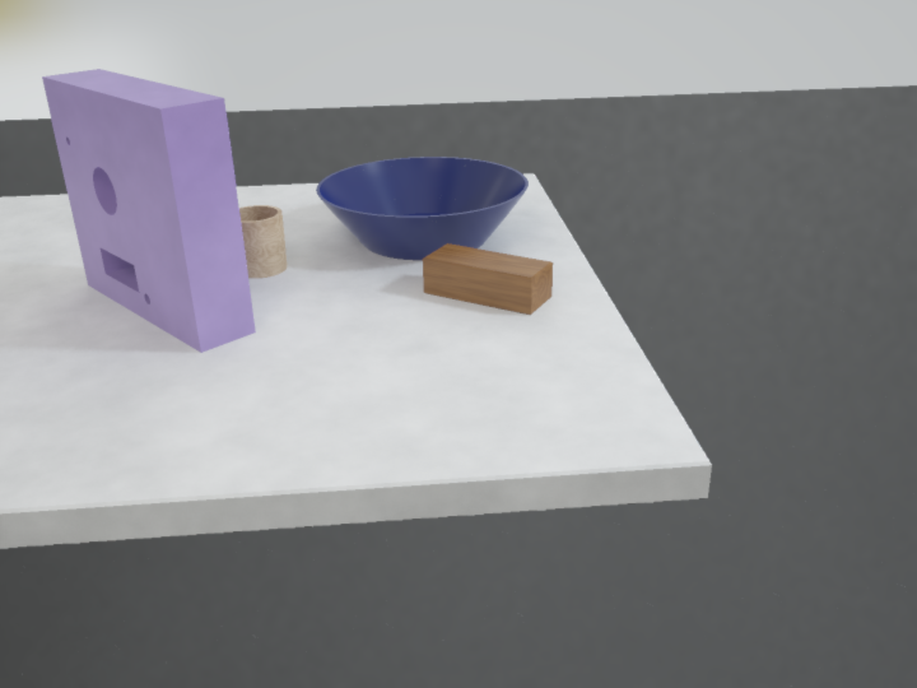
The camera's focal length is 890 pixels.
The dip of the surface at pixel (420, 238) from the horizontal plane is 53 deg.
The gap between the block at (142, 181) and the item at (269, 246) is 6.0 cm.
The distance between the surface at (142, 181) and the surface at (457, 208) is 40.9 cm.
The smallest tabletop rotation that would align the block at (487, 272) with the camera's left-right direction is 29 deg.
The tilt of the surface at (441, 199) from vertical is 38 deg.
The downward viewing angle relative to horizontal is 26 deg.
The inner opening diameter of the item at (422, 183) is 21.9 cm.
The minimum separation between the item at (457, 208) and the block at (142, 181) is 15.0 cm.
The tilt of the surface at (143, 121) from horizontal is 90 deg.
